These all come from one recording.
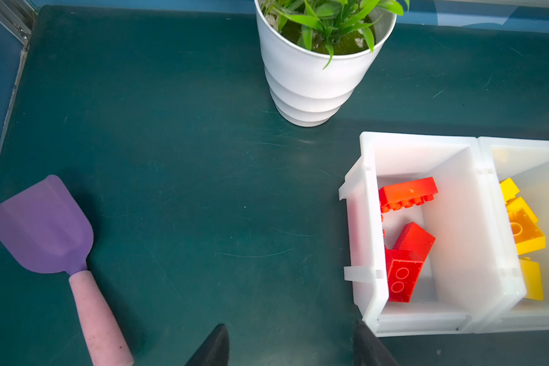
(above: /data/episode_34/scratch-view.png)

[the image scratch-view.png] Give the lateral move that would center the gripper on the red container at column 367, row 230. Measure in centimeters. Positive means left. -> -7.0
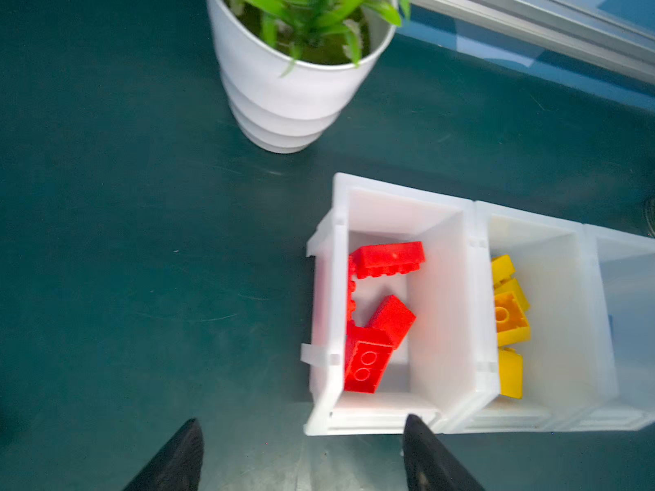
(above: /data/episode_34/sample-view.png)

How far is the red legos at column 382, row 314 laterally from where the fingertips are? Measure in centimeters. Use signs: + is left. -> -7.6
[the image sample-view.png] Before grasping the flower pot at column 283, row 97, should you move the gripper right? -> no
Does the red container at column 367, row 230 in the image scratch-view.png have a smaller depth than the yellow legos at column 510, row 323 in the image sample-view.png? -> yes
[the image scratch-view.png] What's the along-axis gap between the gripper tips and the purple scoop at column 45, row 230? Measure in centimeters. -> 12.7
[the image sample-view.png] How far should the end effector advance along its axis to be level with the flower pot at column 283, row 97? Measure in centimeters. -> 16.3
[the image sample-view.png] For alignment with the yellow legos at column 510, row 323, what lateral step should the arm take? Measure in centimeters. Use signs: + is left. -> -18.1
